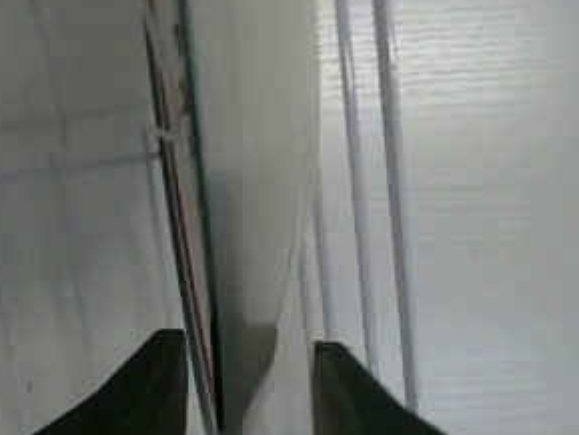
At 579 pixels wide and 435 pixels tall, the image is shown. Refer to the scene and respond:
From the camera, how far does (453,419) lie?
1.140ft

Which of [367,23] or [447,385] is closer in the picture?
[367,23]

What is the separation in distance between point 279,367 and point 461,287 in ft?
0.275

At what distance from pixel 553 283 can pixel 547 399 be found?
0.054 metres

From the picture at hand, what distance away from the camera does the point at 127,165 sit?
0.302 m

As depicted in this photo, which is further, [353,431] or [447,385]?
[447,385]

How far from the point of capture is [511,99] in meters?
0.322

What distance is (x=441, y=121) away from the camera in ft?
1.046

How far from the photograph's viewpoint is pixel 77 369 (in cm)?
31.6

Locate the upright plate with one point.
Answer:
[243,53]

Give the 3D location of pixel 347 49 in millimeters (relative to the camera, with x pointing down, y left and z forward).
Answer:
(-64, -22, 305)

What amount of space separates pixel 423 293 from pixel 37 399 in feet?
0.544

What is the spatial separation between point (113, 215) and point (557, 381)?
207 mm

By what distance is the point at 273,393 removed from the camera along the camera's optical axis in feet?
1.086

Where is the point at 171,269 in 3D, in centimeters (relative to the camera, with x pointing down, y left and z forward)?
(2.1, 4.7, 31.3)

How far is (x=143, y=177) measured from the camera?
0.997ft

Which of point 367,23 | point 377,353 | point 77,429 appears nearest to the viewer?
point 77,429

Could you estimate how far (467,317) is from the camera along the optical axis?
338mm
